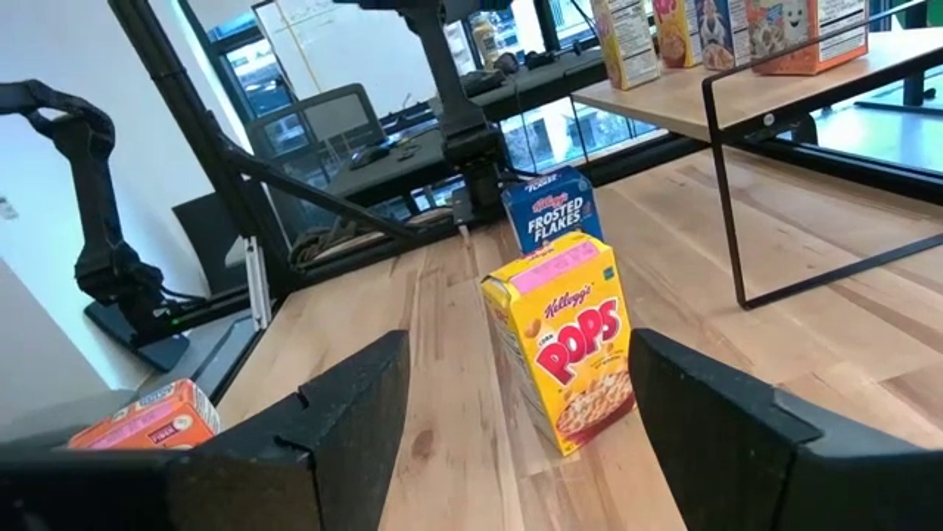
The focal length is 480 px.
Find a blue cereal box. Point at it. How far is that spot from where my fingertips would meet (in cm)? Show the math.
Where the fingertips would meet: pixel (527, 348), depth ≈ 10.9 cm
Blue cereal box: pixel (548, 204), depth ≈ 41.7 cm
Forward = object depth - fingertip depth = 41.7 - 10.9 = 30.8 cm
Right of the fingertips ≈ 4.9 cm
Down from the fingertips ≈ -7.3 cm
Distance = √(forward² + right² + down²) = √(30.8² + 4.9² + (-7.3)²) = 32.0 cm
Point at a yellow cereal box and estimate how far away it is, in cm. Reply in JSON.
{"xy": [554, 303], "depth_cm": 27.2}
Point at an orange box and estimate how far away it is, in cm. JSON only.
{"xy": [171, 419], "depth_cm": 27.8}
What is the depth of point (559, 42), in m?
1.456
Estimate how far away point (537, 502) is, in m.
0.286
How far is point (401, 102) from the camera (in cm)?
326.2
